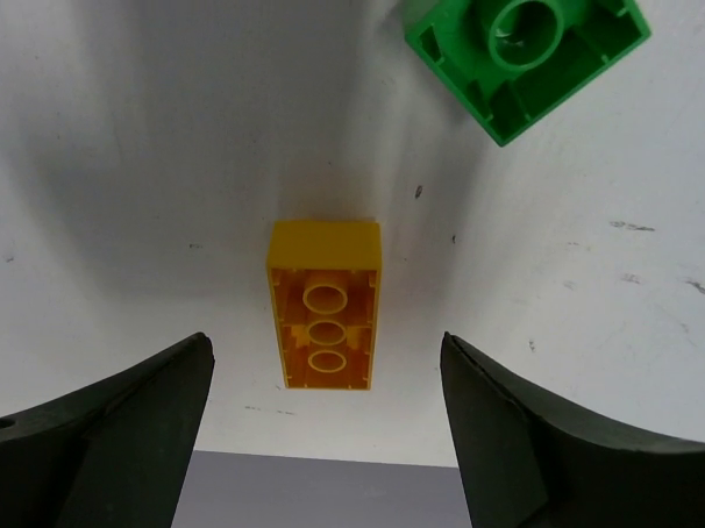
Suppose the small green brick located at x=511, y=57 gets packed so it sits right over the orange-yellow lego located at x=322, y=264. In the photo, does the small green brick located at x=511, y=57 move left or right?
Answer: Left.
Looking from the camera, on which side of the orange-yellow lego located at x=322, y=264 would you fail to find the small green brick located at x=511, y=57, right or left?
Answer: Left.
If a depth map placed the small green brick located at x=511, y=57 at the distance where the orange-yellow lego located at x=322, y=264 really is, would the mapped distance for the small green brick located at x=511, y=57 be too low or too high?
Answer: Too high.
Switching sharp focus from the small green brick located at x=511, y=57 to the orange-yellow lego located at x=322, y=264, should the focus distance move farther or nearer?
Answer: Farther.
